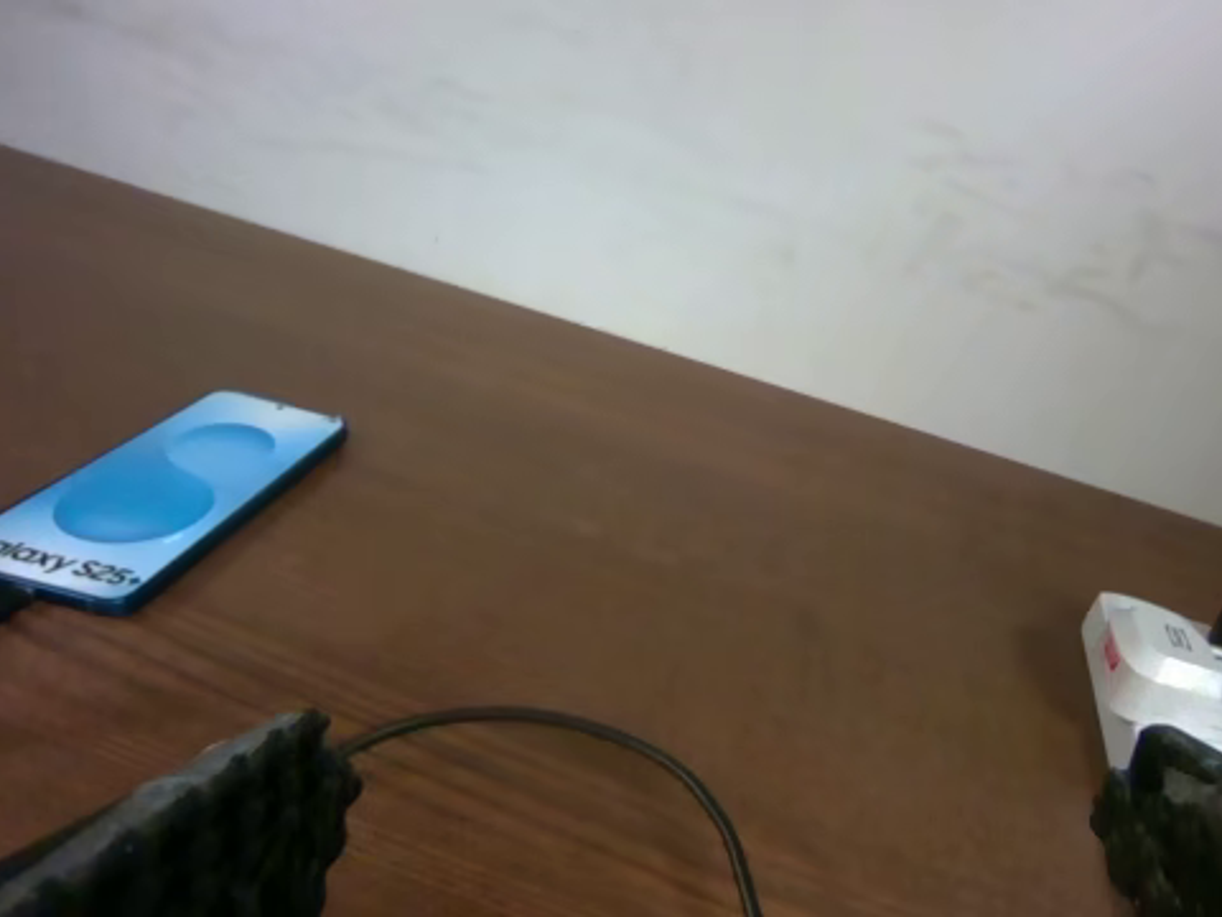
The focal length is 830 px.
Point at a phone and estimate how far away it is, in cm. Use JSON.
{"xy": [113, 531], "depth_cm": 32.7}
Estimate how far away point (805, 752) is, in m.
0.326
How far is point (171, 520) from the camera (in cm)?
34.0
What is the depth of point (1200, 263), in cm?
53.9
